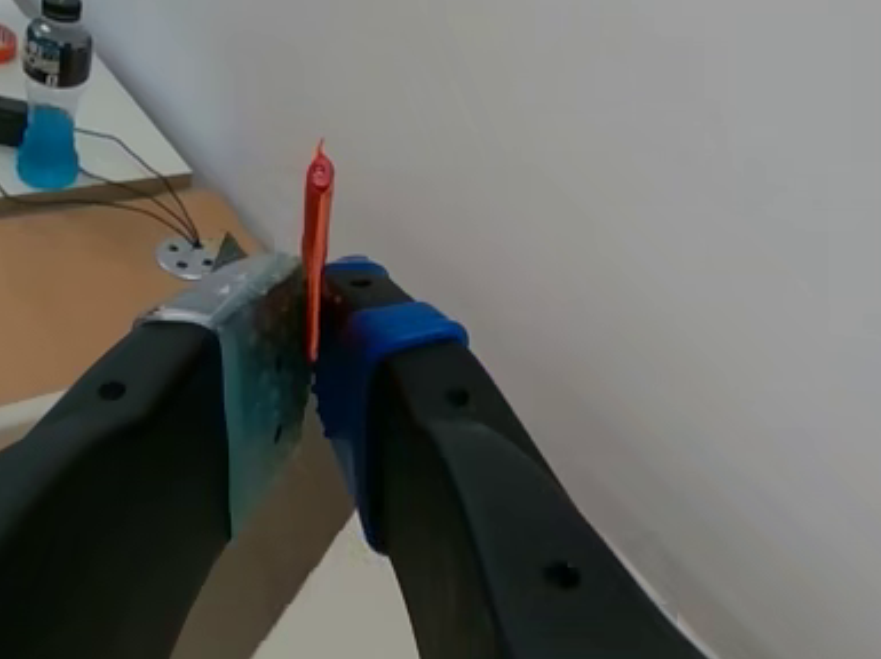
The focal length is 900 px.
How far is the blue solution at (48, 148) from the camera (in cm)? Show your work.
Physical size ≈ 9.4 cm
Opposite edges: (48, 106), (48, 188)
Size in pixels = 188 − 106 = 82 px
Depth = focal length × physical size / size in pixels = 900 × 9.4 / 82 = 103.2 cm
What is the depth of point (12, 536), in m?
0.068
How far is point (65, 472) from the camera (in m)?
0.075
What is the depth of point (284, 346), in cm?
12.1
